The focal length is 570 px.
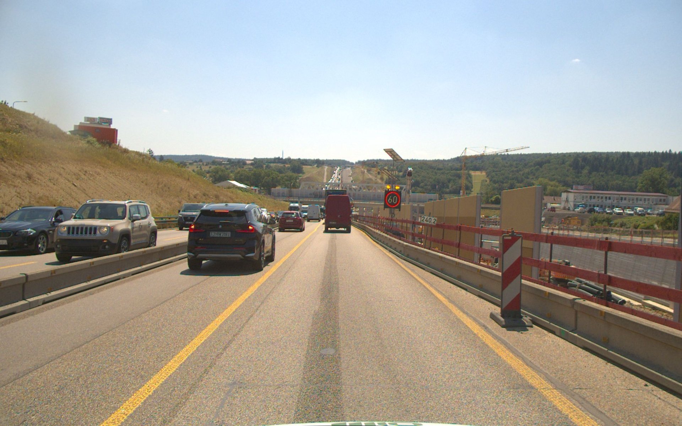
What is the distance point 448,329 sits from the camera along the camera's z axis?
7.57 metres

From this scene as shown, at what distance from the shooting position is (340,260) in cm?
1807

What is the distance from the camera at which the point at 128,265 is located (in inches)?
505

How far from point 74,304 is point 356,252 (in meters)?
13.1

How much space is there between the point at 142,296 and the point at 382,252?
40.7 ft

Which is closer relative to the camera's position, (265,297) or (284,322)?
(284,322)

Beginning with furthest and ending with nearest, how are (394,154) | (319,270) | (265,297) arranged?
(394,154) → (319,270) → (265,297)

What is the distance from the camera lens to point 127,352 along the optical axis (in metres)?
6.02

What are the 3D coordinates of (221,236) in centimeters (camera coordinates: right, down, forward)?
(-284, 60, 1308)

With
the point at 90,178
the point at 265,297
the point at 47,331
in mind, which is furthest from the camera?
the point at 90,178

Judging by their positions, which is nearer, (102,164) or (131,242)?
(131,242)

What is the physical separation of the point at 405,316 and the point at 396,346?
1.94 metres

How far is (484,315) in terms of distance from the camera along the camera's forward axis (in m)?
8.50

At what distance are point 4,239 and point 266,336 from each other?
14.5m

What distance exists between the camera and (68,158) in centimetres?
5192

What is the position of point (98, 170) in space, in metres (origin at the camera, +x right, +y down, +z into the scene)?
(-24.27, -3.66, 56.08)

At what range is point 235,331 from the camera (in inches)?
280

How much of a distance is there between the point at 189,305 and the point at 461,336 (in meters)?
4.39

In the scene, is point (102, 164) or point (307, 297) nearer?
point (307, 297)

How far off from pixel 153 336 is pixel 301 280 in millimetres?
5806

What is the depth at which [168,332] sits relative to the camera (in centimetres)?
710

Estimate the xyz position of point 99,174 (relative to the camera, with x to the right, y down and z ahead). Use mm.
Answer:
(-23589, -3159, 54841)

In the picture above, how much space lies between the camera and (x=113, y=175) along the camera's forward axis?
5890 centimetres
